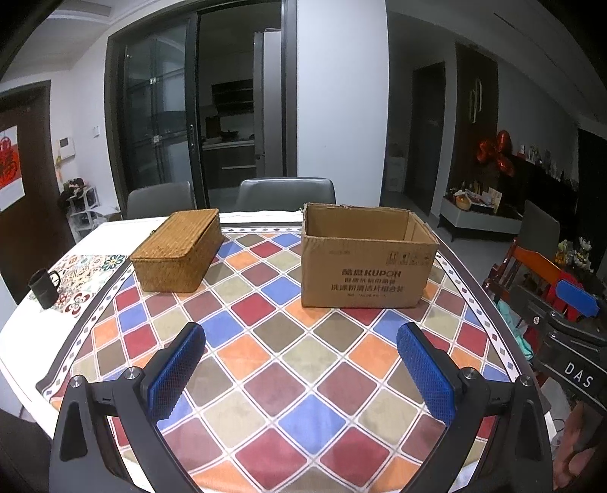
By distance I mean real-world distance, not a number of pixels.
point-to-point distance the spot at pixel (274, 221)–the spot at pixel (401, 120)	344.6 cm
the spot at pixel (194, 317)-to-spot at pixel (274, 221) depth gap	36.1 cm
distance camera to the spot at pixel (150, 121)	132.1 cm
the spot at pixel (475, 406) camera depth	4.6 cm
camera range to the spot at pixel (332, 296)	41.4 cm
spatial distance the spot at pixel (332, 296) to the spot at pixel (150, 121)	191.8 cm
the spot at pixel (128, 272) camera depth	52.1 cm
